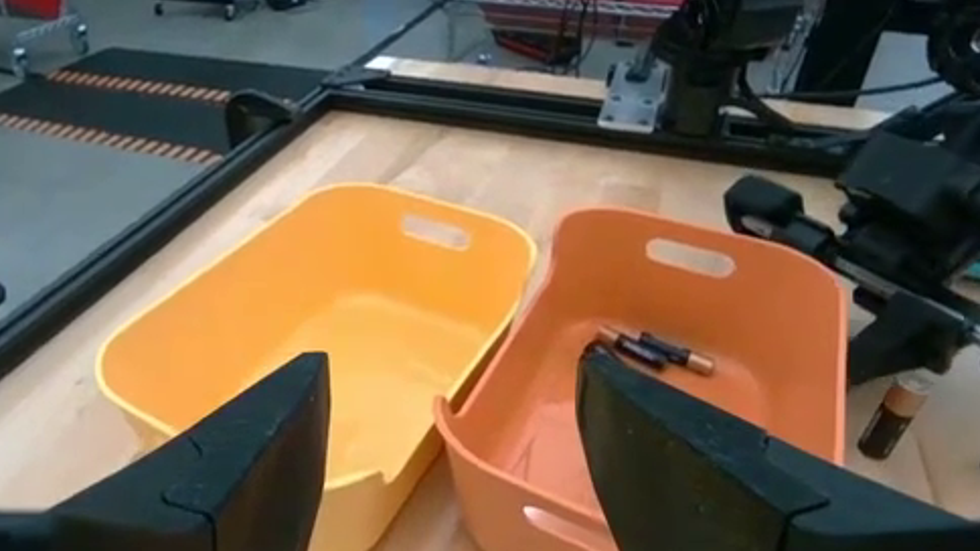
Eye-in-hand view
The arm's lateral step to align the jaws with the yellow bin at (377, 280) is 1 in to the left.
The orange bin at (705, 286) is positioned to the gripper's right.
